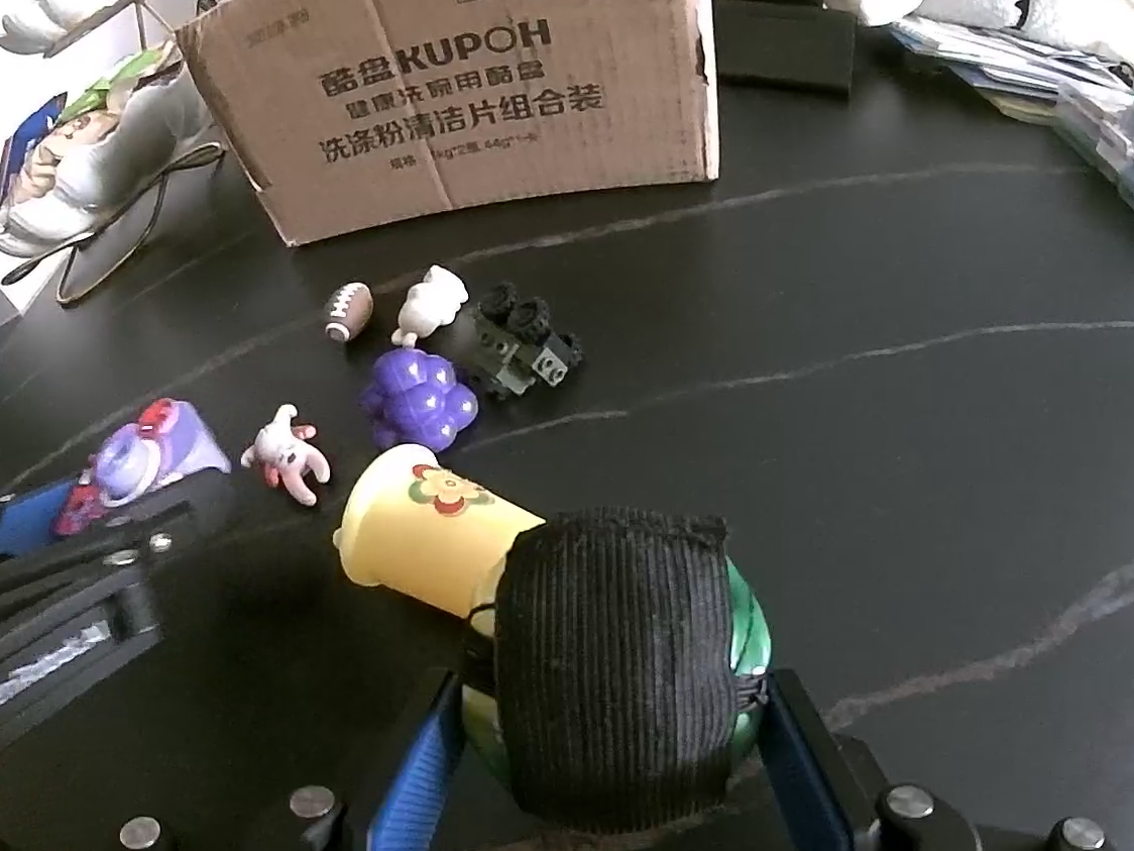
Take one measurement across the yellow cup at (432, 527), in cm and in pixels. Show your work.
Physical span ≈ 3.4 cm
Endpoints: (395, 589), (463, 479)
Span in pixels = √((463 − 395)² + (589 − 479)²) = 129 px
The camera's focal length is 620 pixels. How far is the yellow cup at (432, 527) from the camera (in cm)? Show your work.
Depth = focal length × physical span ÷ span in pixels = 620 × 3.4 ÷ 129 = 16.3 cm
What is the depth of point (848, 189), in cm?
25.3
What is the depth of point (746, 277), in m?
0.229
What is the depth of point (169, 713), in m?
0.172
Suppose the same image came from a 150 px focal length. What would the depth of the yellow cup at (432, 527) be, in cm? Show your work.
Depth = focal length × physical span ÷ span in pixels = 150 × 3.4 ÷ 129 = 4.0 cm
